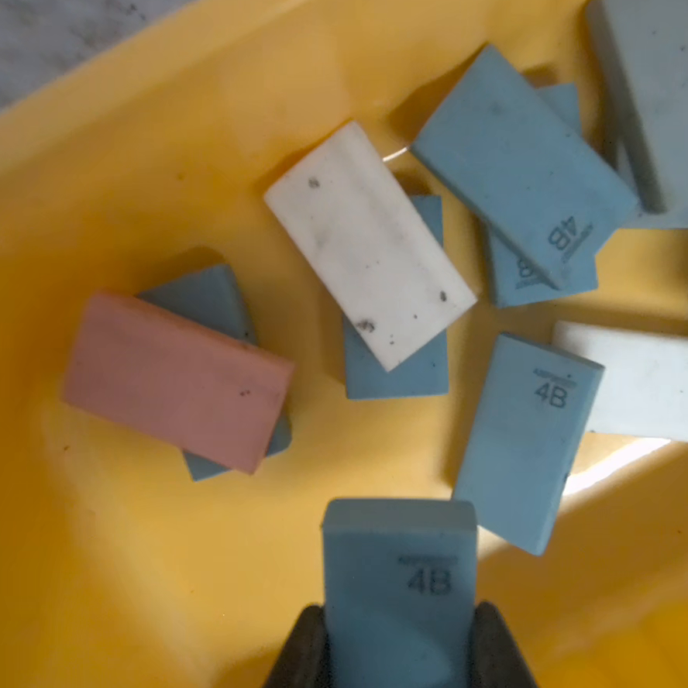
- Measuring x from the photo's centre, increasing to the left, is the blue-grey eraser at (522, 170)'s horizontal error positive or negative?
- negative
- After the wrist spins the camera 360 degrees about its viewing axis, where does the blue-grey eraser at (522, 170) appear, left or right?
- right
